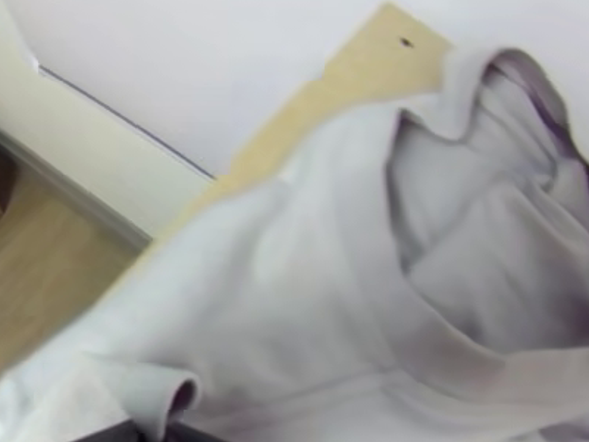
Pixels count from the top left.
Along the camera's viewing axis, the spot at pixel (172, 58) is 0.463 m out.
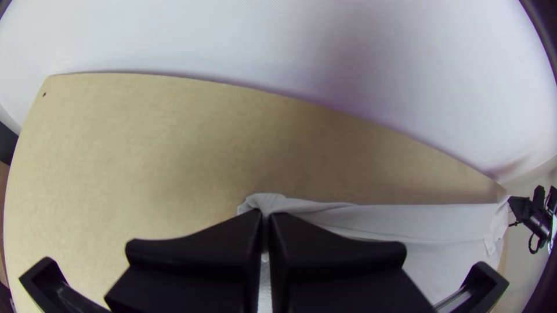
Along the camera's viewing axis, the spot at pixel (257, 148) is 0.135 m out.
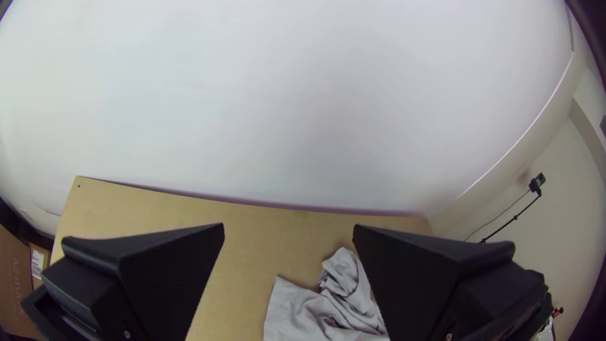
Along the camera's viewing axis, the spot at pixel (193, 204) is 0.453 m out.
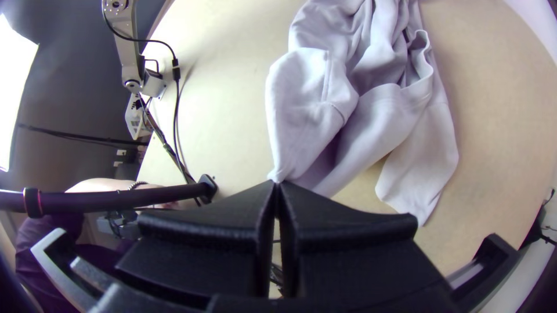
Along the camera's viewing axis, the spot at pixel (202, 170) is 0.385 m out.
